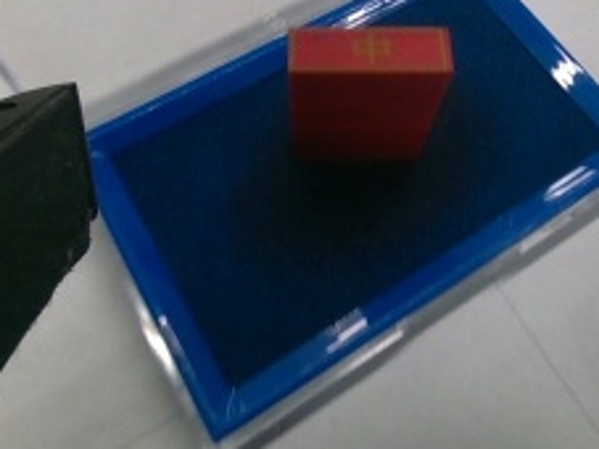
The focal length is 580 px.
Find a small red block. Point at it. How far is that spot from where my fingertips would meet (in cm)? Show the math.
Where the fingertips would meet: at (360, 133), depth: about 10.8 cm
Small red block: at (370, 91), depth: about 12.3 cm
Forward = object depth - fingertip depth = 12.3 - 10.8 = 1.5 cm
Right of the fingertips: about 0.3 cm
Down from the fingertips: about -1.0 cm
Total distance = sqrt(forward^2 + right^2 + down^2) = sqrt(1.5^2 + 0.3^2 + (-1.0)^2) = 1.8 cm
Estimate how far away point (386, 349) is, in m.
0.144
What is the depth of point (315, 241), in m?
0.141
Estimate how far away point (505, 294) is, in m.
0.151
